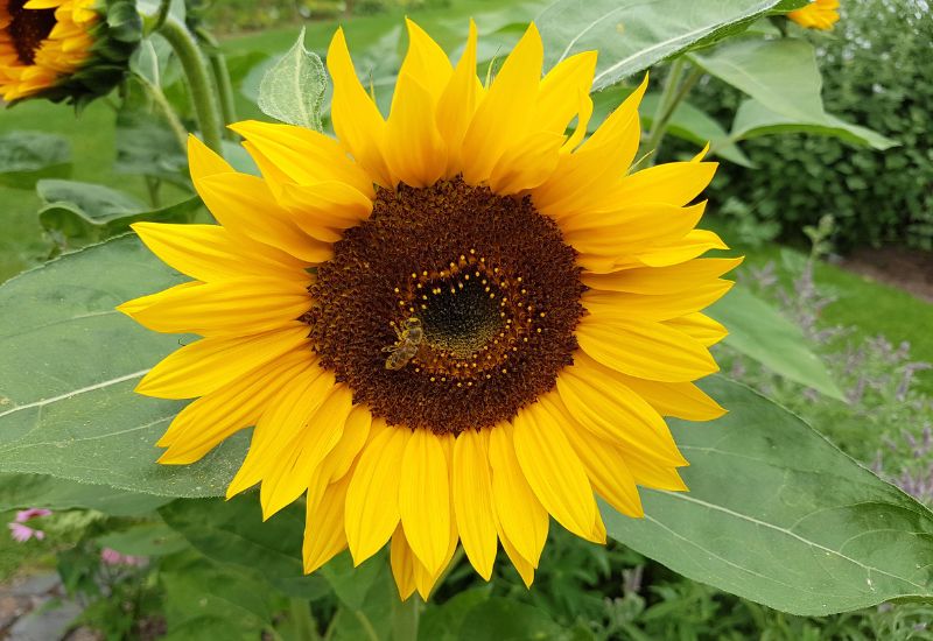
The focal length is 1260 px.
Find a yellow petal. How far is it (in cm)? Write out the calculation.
Location: (226, 307)
Edges: (119, 309), (310, 300)
Size in pixels = sqrt((310 - 119)**2 + (309 - 300)**2) = 191 px
True size ~ 4.5 cm
Distance = focal length * true size / size in pixels = 1260 * 4.5 / 191 = 29.7 cm
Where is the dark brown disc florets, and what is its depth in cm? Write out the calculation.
Location: (448, 307)
Edges: (310, 332), (583, 286)
Size in pixels = sqrt((583 - 310)**2 + (332 - 286)**2) = 277 px
True size ~ 7.2 cm
Distance = focal length * true size / size in pixels = 1260 * 7.2 / 277 = 32.8 cm
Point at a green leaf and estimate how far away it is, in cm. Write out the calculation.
Location: (779, 90)
Edges: (698, 53), (886, 148)
Size in pixels = sqrt((886 - 698)**2 + (148 - 53)**2) = 211 px
True size ~ 7.0 cm
Distance = focal length * true size / size in pixels = 1260 * 7.0 / 211 = 41.8 cm
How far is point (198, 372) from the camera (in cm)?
29.6
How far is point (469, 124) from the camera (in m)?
0.290
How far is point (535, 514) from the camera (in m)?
0.318
